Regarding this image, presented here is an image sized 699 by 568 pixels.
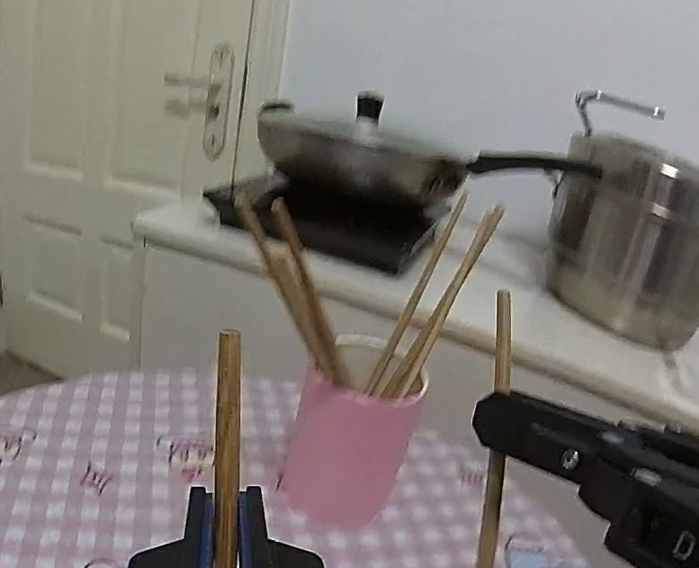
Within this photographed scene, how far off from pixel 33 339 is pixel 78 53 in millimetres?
904

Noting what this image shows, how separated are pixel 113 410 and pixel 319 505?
0.631 ft

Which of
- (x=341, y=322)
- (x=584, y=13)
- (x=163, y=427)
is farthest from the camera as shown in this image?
(x=584, y=13)

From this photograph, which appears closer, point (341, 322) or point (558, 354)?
point (558, 354)

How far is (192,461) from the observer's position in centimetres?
39.0

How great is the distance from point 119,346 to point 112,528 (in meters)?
1.212

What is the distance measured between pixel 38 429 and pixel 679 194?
722mm

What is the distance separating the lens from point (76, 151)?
50.39 inches

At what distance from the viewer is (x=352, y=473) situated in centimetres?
34.6

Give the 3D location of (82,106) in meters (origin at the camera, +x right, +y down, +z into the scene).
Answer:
(-0.639, -0.467, 1.235)

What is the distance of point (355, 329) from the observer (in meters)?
0.623

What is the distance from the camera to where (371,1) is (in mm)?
970

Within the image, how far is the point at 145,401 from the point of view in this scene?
0.442 meters

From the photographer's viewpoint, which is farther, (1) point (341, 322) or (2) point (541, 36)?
(2) point (541, 36)

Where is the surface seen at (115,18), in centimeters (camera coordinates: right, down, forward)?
(-50.9, -65.1, 113.3)

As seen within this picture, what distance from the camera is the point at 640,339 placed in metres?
0.660

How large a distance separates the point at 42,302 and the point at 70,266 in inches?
7.56

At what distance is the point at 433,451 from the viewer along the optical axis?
0.469 metres

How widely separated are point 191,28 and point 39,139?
563mm

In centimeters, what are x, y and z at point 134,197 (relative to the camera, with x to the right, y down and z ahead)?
(-50.6, -21.9, 126.3)

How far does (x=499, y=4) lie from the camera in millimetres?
901

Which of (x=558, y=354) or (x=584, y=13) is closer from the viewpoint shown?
(x=558, y=354)

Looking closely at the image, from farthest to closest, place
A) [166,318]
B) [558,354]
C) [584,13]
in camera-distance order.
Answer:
[584,13] → [166,318] → [558,354]
